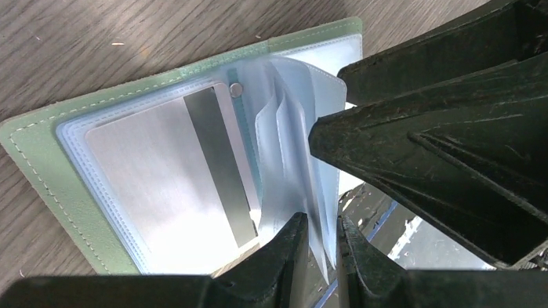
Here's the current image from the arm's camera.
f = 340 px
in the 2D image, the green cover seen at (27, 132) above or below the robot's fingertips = Above.
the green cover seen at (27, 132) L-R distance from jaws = Left 9.5cm.
